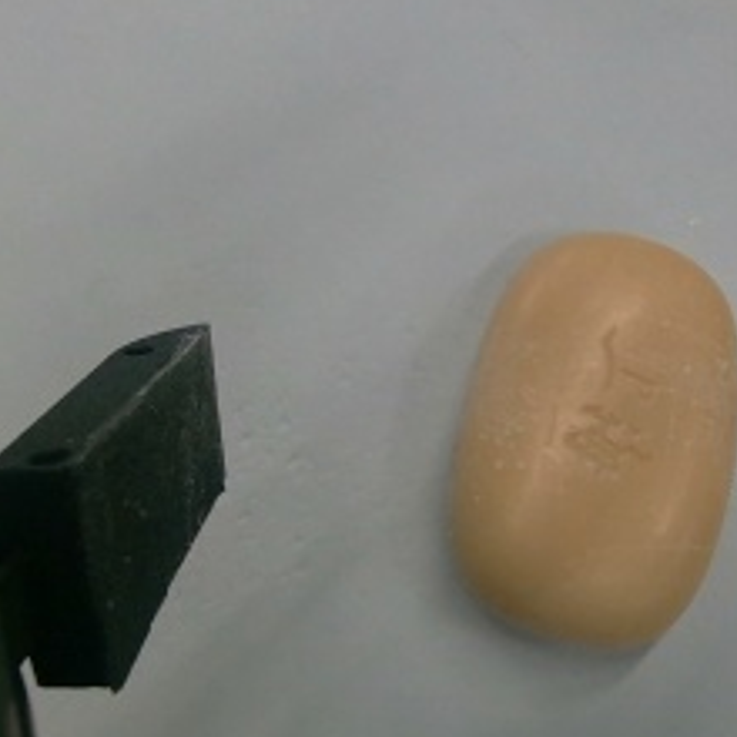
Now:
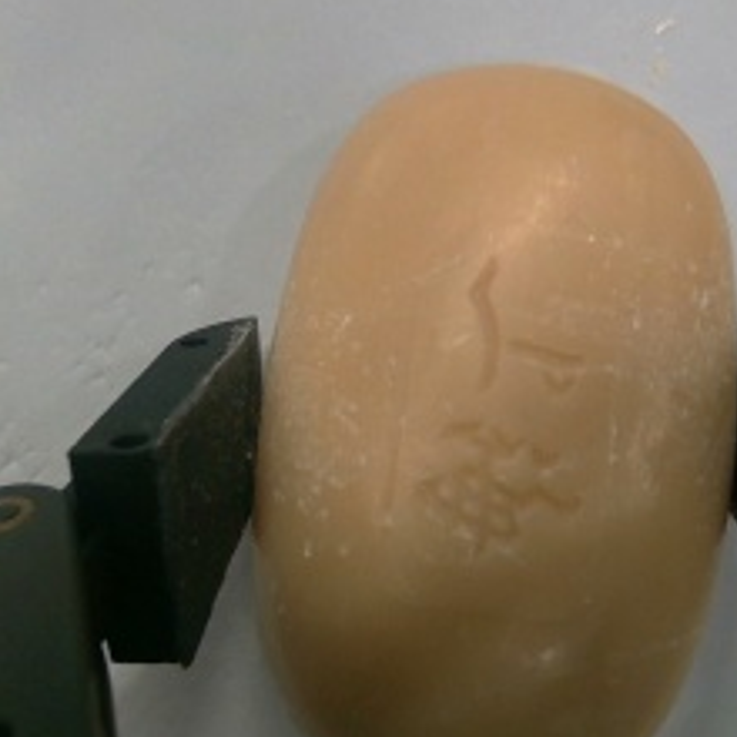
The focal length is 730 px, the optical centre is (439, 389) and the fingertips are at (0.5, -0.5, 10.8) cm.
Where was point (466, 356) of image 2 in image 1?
[596, 372]
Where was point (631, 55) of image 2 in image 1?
[676, 234]
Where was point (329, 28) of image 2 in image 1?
[506, 204]
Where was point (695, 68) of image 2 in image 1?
[713, 245]
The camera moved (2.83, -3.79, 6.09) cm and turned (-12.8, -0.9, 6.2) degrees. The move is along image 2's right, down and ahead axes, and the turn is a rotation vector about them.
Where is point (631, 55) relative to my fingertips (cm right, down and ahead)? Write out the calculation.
Same point in image 1: (676, 234)
Lens distortion: small
Without the rotation = (676, 234) rotated by (12.8, 0.9, -6.2) degrees = (680, 22)
Parallax in x = 680 - 631 = 49 px
Pixels from centre = 680 - 439 = 241 px
Depth = (focal length * move right - pixels from centre * move ahead) / parallax = (730 * 2.83 - 241 * 6.09) / 49 = (2065.9 - 1467.69) / 49 = 598.21 / 49 = 12.2 cm
Right of the camera = (x - centre x) * depth / focal length = (631 - 439) * 12.2 / 730 = 3.2 cm
Down from the camera = (y - centre y) * depth / focal length = (55 - 389) * 12.2 / 730 = -5.6 cm
Offset = (right, down, depth) - fingertips = (3.2, -5.6, 12.2) - (0.5, -0.5, 10.8) = (2.7, -5.1, 1.4) cm
Would closing now pinch that exact spot? no
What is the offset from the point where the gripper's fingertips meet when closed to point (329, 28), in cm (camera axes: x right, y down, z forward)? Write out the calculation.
Same point in image 1: (506, 204)
Lens distortion: small
Without the rotation = (506, 204) rotated by (12.8, 0.9, -6.2) degrees = (492, 9)
Parallax in x = 492 - 329 = 163 px
Pixels from centre = 492 - 439 = 53 px
Depth = (focal length * move right - pixels from centre * move ahead) / parallax = (730 * 2.83 - 53 * 6.09) / 163 = (2065.9 - 322.77) / 163 = 1743.13 / 163 = 10.7 cm
Right of the camera = (x - centre x) * depth / focal length = (329 - 439) * 10.7 / 730 = -1.6 cm
Down from the camera = (y - centre y) * depth / focal length = (28 - 389) * 10.7 / 730 = -5.3 cm
Offset = (right, down, depth) - fingertips = (-1.6, -5.3, 10.7) - (0.5, -0.5, 10.8) = (-2.1, -4.8, -0.1) cm
Would closing now pinch that exact spot? no
